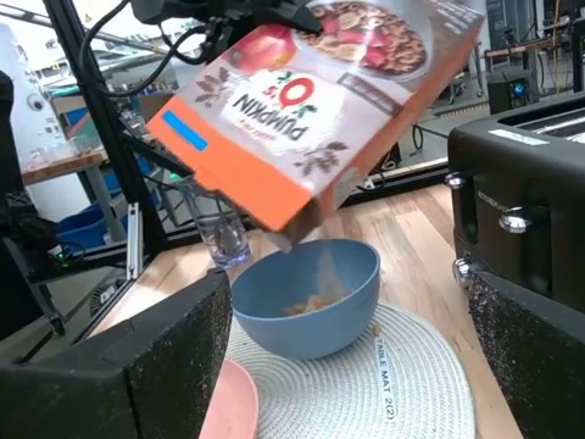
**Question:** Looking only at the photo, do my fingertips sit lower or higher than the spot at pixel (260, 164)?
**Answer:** Lower

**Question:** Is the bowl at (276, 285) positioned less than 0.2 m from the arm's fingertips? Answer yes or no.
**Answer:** No

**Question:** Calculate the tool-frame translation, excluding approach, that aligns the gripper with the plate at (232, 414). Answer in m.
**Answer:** Left by 0.077 m, down by 0.202 m

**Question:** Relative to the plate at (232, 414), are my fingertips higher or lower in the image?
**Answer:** Higher

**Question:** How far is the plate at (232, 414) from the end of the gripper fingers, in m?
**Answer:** 0.262 m

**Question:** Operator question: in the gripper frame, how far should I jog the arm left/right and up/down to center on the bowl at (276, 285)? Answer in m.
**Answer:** Left by 0.052 m, down by 0.160 m

